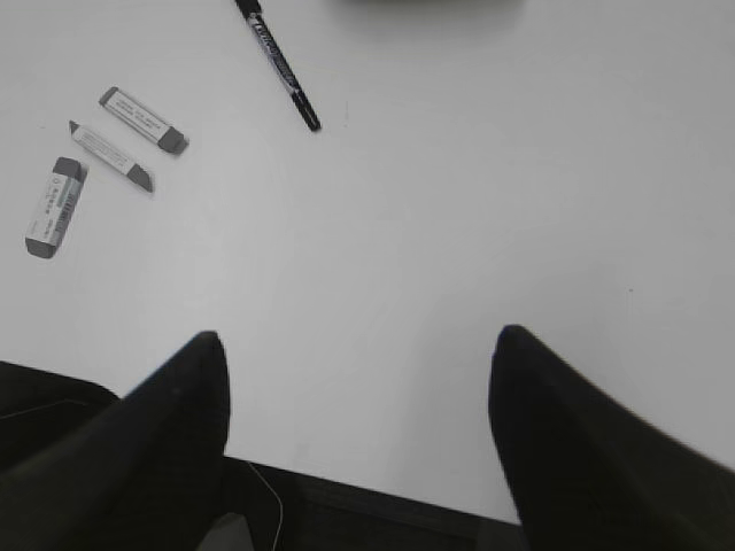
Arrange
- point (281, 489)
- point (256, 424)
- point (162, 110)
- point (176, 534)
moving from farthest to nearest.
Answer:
point (281, 489) > point (162, 110) > point (256, 424) > point (176, 534)

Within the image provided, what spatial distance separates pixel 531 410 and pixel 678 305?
0.336 meters

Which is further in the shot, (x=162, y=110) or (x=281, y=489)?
(x=281, y=489)

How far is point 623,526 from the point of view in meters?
0.066

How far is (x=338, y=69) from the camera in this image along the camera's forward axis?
40.0 centimetres

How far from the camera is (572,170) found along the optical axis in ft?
1.299

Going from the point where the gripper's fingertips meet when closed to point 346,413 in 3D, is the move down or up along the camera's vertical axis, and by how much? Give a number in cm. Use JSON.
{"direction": "down", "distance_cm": 7.6}

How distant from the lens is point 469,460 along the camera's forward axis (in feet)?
1.170

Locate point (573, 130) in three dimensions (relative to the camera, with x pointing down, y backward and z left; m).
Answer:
(-0.088, -0.402, -0.145)

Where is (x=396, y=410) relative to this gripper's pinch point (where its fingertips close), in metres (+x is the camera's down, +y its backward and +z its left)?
(0.074, -0.238, -0.018)

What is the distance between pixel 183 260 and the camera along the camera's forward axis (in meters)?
0.369

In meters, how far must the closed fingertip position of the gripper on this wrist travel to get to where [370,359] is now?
0.247

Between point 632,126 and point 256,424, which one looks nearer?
point 256,424

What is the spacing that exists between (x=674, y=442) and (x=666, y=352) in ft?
1.108

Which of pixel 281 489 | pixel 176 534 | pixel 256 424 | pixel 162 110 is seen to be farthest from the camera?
pixel 281 489

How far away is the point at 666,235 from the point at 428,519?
0.752 m

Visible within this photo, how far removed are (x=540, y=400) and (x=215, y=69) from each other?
364mm

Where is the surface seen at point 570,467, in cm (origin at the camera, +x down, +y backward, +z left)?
(3.1, -8.3, -2.9)

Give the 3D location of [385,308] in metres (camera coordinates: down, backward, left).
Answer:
(0.036, -0.371, -0.010)

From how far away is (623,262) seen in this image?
386 millimetres

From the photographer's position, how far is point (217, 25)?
0.401m

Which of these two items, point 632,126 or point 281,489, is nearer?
point 632,126

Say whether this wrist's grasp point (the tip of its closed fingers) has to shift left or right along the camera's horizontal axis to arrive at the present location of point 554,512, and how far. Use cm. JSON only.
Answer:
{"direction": "right", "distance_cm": 3.0}

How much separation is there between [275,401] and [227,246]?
0.345 ft

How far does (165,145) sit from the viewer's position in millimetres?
374

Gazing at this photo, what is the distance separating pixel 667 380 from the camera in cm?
37.3
